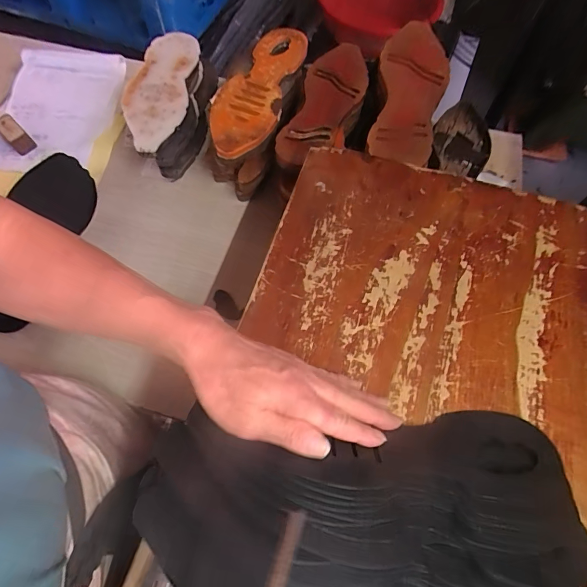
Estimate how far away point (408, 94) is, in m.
0.577
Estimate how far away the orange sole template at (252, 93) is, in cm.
61.2
